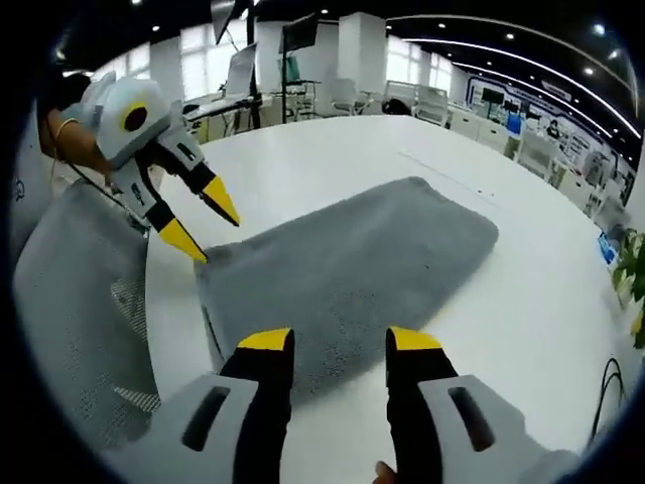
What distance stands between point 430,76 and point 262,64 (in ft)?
14.886

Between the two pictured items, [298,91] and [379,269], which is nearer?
[379,269]

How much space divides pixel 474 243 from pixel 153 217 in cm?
37.5

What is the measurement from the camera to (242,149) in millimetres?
515

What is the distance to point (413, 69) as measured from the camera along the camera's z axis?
4.120 meters

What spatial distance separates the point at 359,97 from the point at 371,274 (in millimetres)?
4000

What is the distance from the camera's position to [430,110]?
229.9cm

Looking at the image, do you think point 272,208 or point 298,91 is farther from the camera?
point 298,91

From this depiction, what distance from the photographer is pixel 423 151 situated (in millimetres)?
532

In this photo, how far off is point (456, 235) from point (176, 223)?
329 mm

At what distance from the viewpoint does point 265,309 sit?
184mm

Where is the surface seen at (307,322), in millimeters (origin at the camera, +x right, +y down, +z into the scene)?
(-23, 77, 177)

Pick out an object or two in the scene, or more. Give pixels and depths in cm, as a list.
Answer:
- towel [352, 267]: 22.5 cm

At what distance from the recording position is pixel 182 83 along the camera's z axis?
2677 mm

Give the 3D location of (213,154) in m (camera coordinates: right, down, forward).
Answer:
(-0.341, -0.228, 0.506)

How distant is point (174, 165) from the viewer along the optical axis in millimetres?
159

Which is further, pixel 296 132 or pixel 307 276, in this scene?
pixel 296 132

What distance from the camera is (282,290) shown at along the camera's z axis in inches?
7.90
